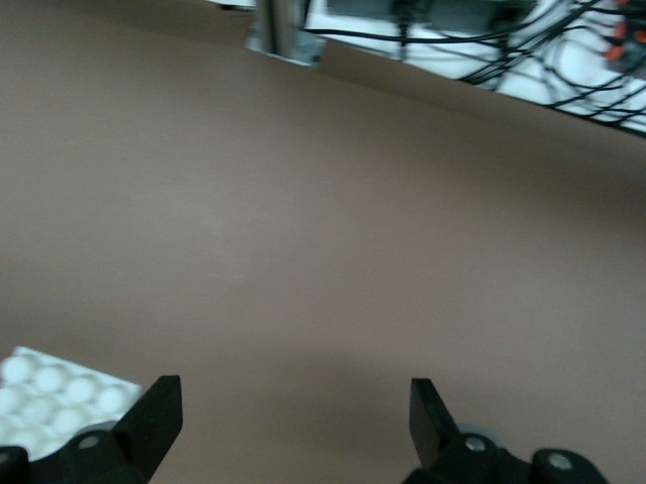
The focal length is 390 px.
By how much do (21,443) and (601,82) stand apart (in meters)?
0.761

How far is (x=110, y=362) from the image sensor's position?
1.333 feet

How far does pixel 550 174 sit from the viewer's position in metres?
0.463

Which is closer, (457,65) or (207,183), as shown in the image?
(207,183)

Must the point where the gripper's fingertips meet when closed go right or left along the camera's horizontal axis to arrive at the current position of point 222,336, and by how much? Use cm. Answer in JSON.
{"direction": "left", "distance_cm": 9.9}

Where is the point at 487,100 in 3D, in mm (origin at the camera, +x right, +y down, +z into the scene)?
(195, -173, 468)

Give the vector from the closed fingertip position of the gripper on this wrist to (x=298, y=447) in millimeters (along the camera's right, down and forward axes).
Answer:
(-18, 154, 244)

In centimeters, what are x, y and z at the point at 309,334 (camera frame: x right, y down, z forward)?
(-1.7, 9.8, 42.2)

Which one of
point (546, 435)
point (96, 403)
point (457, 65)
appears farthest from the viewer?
point (457, 65)

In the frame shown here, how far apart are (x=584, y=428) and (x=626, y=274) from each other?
0.601ft

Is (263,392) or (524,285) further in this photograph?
(524,285)

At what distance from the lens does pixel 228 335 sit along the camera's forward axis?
0.416 metres

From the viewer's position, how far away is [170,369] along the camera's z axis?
0.410 m

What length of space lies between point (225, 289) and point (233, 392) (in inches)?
4.27

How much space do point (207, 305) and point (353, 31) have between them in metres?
0.358

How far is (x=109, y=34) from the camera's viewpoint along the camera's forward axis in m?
0.446

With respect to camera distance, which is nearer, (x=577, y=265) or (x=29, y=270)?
(x=29, y=270)

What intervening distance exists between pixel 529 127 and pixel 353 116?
0.701 ft

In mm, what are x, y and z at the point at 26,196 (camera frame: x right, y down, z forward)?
(-323, -51, 419)

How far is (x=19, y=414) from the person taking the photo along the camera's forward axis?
1.266ft

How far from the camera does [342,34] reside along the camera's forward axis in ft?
1.511

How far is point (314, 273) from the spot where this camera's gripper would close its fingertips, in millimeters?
267

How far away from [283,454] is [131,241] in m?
0.278

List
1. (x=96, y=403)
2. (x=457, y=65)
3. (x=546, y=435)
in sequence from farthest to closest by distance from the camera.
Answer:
(x=457, y=65)
(x=546, y=435)
(x=96, y=403)

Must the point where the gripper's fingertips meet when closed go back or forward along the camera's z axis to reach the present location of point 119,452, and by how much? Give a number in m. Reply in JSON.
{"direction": "back", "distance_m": 0.059}

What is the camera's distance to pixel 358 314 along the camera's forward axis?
0.428m

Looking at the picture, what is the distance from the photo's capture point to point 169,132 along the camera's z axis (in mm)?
437
